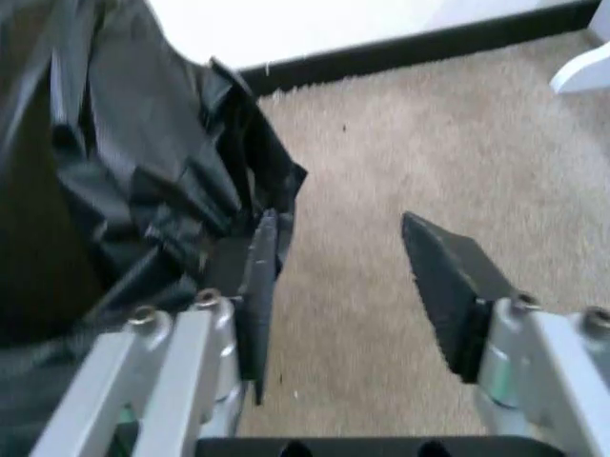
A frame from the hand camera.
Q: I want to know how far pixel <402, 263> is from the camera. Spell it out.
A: forty-five centimetres
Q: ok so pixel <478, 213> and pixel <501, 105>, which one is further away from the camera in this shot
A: pixel <501, 105>
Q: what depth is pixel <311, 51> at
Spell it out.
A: sixty centimetres
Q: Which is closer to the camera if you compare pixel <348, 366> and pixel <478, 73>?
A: pixel <348, 366>
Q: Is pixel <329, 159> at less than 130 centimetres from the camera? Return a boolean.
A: true
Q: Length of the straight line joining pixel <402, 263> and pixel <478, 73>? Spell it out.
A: thirty-nine centimetres
